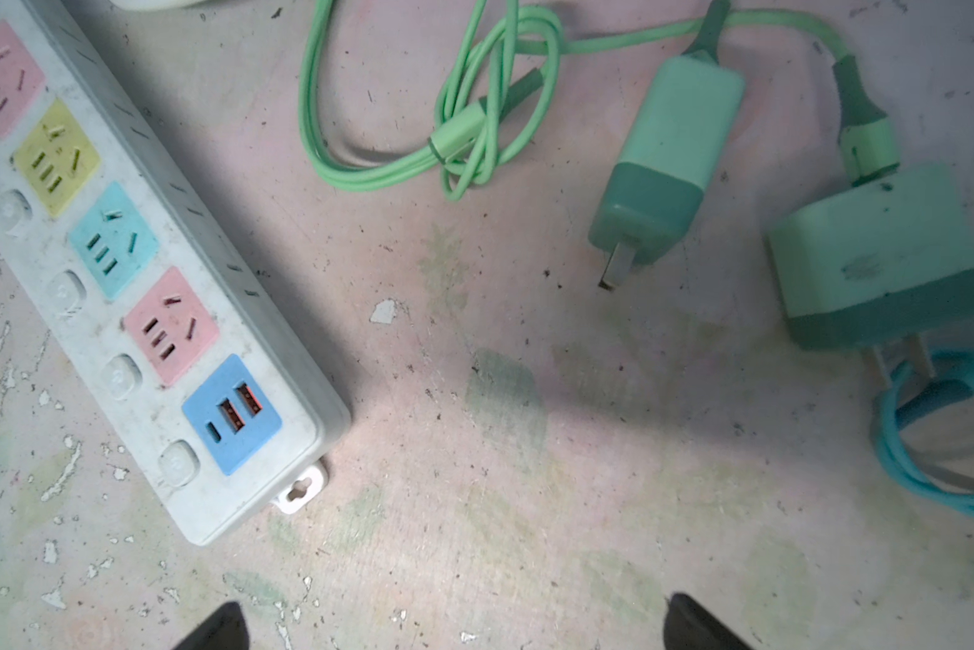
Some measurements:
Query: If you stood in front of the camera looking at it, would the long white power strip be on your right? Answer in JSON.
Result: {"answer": "yes"}
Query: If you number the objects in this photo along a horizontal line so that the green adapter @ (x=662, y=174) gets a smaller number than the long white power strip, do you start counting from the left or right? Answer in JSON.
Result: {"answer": "right"}
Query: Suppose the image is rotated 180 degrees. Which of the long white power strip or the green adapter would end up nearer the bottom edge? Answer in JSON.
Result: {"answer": "the green adapter"}
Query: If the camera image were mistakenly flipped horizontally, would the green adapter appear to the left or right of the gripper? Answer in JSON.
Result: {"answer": "left"}
